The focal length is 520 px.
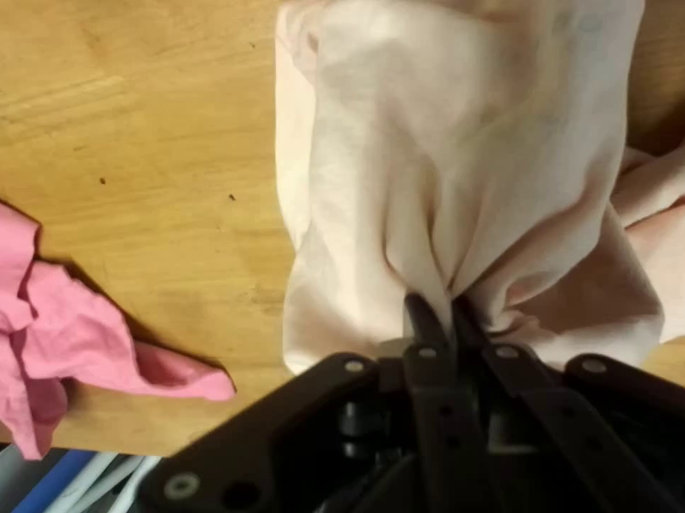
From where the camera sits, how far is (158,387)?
1.342ft

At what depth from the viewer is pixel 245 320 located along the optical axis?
1.289 ft

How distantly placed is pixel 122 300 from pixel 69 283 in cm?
4.0

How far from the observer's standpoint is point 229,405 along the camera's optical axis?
465 mm

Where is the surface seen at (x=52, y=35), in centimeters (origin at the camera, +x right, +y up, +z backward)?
(-16.4, 12.5, -29.7)

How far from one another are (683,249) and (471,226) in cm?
15.1

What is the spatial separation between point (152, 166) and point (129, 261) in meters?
0.091

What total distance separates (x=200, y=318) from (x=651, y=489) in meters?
0.367

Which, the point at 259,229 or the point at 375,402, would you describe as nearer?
the point at 375,402

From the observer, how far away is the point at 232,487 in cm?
8.5

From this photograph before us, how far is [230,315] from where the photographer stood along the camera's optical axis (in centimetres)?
39.5

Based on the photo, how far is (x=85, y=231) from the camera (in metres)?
0.383

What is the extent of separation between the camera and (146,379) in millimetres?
415

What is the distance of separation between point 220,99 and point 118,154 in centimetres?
8.8

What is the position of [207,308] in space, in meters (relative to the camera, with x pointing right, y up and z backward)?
(-0.102, -0.040, -0.396)

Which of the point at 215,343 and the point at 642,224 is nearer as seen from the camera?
the point at 642,224

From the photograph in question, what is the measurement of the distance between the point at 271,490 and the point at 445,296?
0.084 metres

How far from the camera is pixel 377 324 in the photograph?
0.558 feet

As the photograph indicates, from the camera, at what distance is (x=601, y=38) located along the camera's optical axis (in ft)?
0.475

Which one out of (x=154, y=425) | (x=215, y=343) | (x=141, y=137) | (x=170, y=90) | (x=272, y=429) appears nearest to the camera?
(x=272, y=429)

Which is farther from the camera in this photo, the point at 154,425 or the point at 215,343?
the point at 154,425

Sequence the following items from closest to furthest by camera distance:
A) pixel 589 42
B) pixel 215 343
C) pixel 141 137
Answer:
pixel 589 42 < pixel 141 137 < pixel 215 343

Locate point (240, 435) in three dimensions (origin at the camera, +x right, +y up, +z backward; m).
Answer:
(-0.019, -0.033, -0.096)
